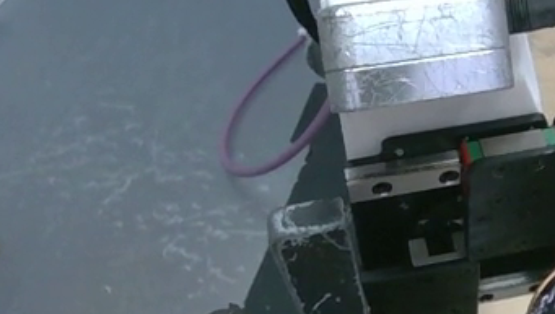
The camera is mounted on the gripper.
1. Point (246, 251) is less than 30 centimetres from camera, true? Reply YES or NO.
NO
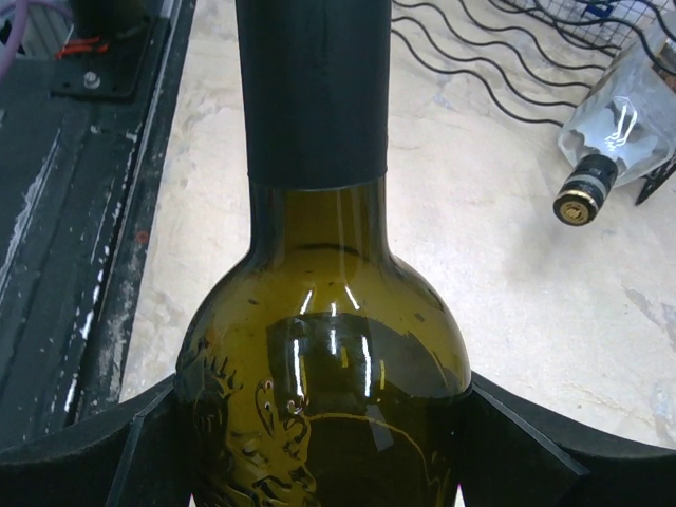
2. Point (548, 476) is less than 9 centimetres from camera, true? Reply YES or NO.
YES
